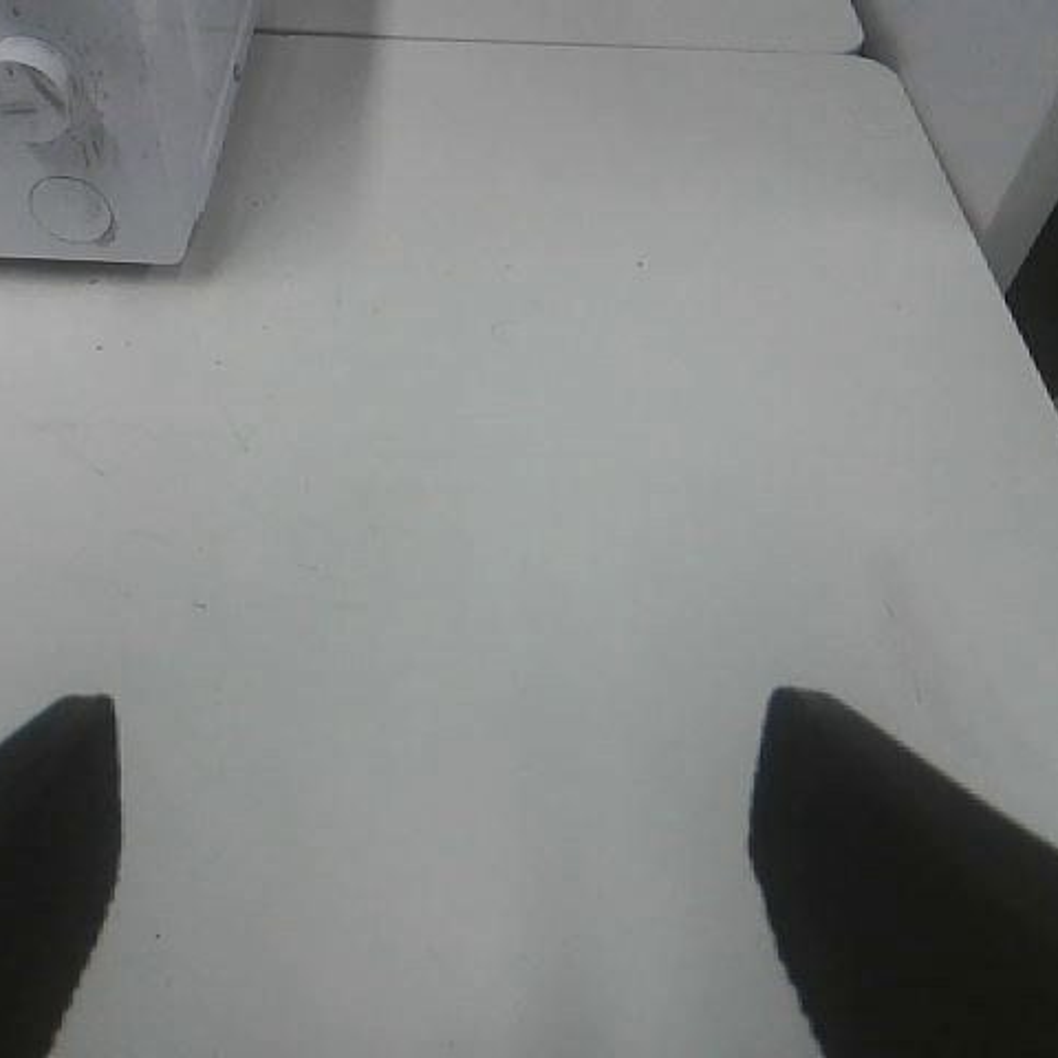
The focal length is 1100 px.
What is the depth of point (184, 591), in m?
0.423
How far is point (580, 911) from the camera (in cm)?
35.0
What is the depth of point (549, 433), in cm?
48.1
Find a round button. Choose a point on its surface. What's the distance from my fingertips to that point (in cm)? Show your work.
Where the fingertips would meet: at (440, 772), depth ≈ 12.0 cm
Round button: at (69, 208), depth ≈ 49.5 cm
Ahead = object depth − fingertip depth = 49.5 − 12.0 = 37.5 cm
Right of the fingertips ≈ -16.5 cm
Down from the fingertips ≈ -15.5 cm
Total distance = √(ahead² + right² + down²) = √(37.5² + (-16.5)² + (-15.5)²) = 43.8 cm
